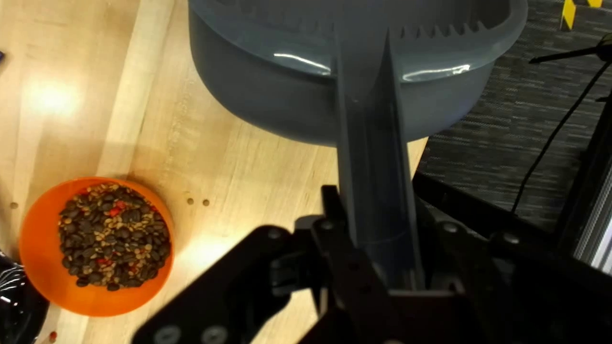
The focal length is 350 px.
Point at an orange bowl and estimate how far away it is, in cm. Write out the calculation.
Location: (41, 252)
Edge pixels: (84, 314), (109, 178)
Apparent size = √((109 − 84)² + (314 − 178)²) = 138 px
Actual size ≈ 11.8 cm
Depth = focal length × actual size ÷ apparent size = 350 × 11.8 ÷ 138 = 29.9 cm
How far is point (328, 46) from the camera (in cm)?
15.2
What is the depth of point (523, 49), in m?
1.409
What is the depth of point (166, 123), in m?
0.327
